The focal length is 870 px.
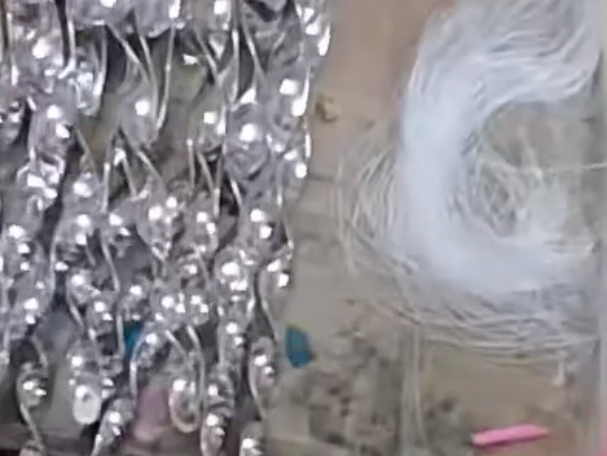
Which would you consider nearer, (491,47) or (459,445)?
(459,445)

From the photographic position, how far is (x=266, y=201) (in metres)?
0.36

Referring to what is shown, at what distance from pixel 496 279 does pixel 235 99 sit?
138 mm

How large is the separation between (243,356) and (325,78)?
0.14 m

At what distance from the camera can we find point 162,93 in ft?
1.25

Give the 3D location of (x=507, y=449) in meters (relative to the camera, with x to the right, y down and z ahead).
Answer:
(0.083, 0.090, 0.366)

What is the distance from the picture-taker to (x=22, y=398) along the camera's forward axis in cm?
34.9

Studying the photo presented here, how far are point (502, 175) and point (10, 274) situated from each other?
216 millimetres

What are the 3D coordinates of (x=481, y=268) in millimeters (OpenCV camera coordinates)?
(76, 17, 379)

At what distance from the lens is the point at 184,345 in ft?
1.11

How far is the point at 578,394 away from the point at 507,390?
0.03m

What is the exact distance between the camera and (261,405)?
358mm

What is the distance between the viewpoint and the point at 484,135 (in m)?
0.40

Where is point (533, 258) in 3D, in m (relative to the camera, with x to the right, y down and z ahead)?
(0.100, 0.013, 0.382)

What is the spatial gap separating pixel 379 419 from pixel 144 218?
0.13 meters

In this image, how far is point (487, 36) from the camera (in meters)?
0.41

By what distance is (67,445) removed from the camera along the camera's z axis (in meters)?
0.36

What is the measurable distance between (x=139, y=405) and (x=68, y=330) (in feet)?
0.14

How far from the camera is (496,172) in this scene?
39.6 centimetres
